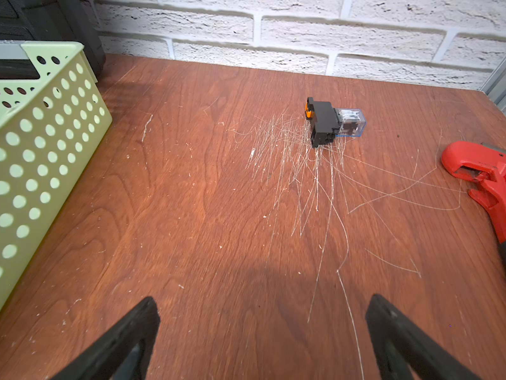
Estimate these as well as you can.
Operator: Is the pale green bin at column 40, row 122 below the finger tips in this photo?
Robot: No.
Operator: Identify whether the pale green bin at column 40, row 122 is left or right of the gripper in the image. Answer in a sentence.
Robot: The pale green bin at column 40, row 122 is positioned to the gripper's left.
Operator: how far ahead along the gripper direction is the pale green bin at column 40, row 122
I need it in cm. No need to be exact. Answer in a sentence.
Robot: Ignoring sideways offset, the pale green bin at column 40, row 122 is ahead of the fingertips along the gripper's pointing direction by 11cm.
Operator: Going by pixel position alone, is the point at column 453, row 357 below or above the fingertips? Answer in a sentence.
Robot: In the picture, the point at column 453, row 357 is below the fingertips.
